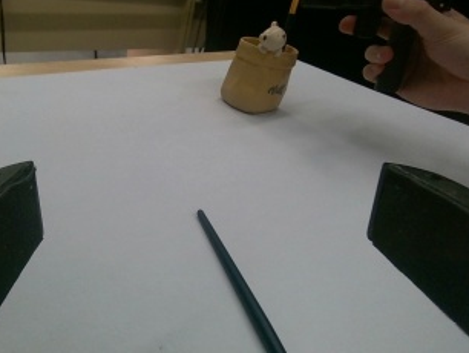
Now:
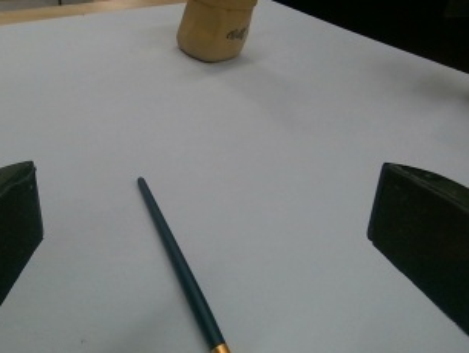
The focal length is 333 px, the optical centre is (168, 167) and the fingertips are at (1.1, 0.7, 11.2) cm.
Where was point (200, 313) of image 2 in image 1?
[255, 317]
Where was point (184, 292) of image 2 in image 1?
[241, 301]
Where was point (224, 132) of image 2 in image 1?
[269, 175]
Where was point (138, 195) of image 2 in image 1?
[196, 225]
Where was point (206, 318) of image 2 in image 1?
[262, 321]
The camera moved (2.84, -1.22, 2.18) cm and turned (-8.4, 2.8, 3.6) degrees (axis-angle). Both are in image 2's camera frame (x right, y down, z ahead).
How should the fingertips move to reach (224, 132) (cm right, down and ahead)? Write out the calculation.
Same point in image 1: (269, 175)
Lens distortion: small
Without the rotation = (269, 175) rotated by (8.4, -2.8, -3.6) degrees = (251, 120)
Shift in x = 251 − 224 = 27 px
Pixels from centre = 251 − 168 = 83 px
Depth = (focal length × move right − pixels from centre × move ahead) / shift = (333 × 2.84 − 83 × 2.18) / 27 = (945.72 − 180.94) / 27 = 764.78 / 27 = 28.3 cm
Right of the camera = (x − centre x) × depth / focal length = (224 − 168) × 28.3 / 333 = 4.8 cm
Down from the camera = (y − centre y) × depth / focal length = (132 − 167) × 28.3 / 333 = -3.0 cm
From the fingertips = (right, down, depth) − fingertips = (4.8, -3.0, 28.3) − (1.1, 0.7, 11.2) = (3.7, -3.7, 17.1) cm
Between the fingers? no
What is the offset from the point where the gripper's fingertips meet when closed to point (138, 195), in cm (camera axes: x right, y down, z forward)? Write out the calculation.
Same point in image 1: (196, 225)
Lens distortion: small
Without the rotation = (196, 225) rotated by (8.4, -2.8, -3.6) degrees = (181, 174)
Shift in x = 181 − 138 = 43 px
Pixels from centre = 181 − 168 = 13 px
Depth = (focal length × move right − pixels from centre × move ahead) / shift = (333 × 2.84 − 13 × 2.18) / 43 = (945.72 − 28.34) / 43 = 917.38 / 43 = 21.3 cm
Right of the camera = (x − centre x) × depth / focal length = (138 − 168) × 21.3 / 333 = -1.9 cm
Down from the camera = (y − centre y) × depth / focal length = (195 − 167) × 21.3 / 333 = 1.8 cm
From the fingertips = (right, down, depth) − fingertips = (-1.9, 1.8, 21.3) − (1.1, 0.7, 11.2) = (-3.0, 1.1, 10.1) cm
Between the fingers? no
